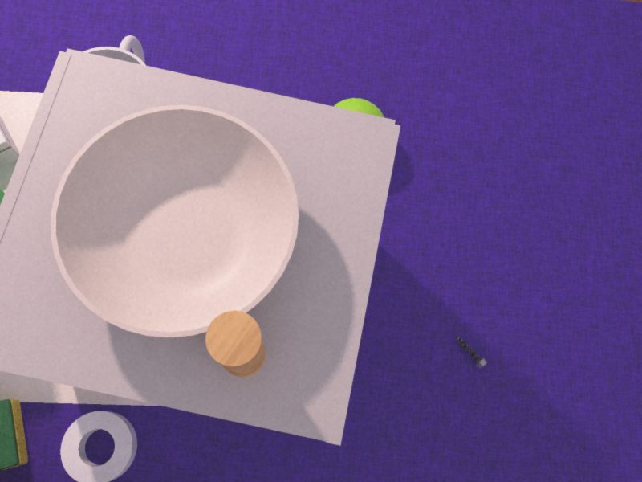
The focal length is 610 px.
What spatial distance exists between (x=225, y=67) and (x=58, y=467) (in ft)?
1.449

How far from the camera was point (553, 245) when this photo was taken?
64.7 centimetres

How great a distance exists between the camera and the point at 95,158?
1.203 feet

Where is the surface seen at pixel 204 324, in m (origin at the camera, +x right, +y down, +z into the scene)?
(-0.065, 0.047, 0.341)

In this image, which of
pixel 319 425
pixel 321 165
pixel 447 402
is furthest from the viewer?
pixel 447 402

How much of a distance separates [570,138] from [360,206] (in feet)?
1.293

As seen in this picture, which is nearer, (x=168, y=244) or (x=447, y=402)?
(x=168, y=244)

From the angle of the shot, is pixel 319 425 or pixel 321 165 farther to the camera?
pixel 321 165

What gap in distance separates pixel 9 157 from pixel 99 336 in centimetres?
35.0

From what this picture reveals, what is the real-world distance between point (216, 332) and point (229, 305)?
0.064 m

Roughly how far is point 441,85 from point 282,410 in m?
0.463

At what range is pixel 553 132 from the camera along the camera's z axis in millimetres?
686

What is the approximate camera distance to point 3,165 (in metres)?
0.632

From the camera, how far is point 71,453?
54.2 cm

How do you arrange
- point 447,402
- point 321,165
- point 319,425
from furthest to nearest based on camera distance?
point 447,402 > point 321,165 > point 319,425

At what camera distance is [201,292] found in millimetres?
371

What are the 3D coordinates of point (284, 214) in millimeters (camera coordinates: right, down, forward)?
(-22, -16, 367)

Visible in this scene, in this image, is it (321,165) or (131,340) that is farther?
(321,165)

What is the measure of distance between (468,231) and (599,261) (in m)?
0.143

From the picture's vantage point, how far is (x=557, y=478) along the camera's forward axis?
58.1 centimetres

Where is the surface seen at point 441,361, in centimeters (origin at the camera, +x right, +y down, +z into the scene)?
(12.0, 12.0, 60.5)

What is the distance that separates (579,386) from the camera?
60.7 centimetres

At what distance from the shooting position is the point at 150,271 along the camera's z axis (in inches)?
14.74
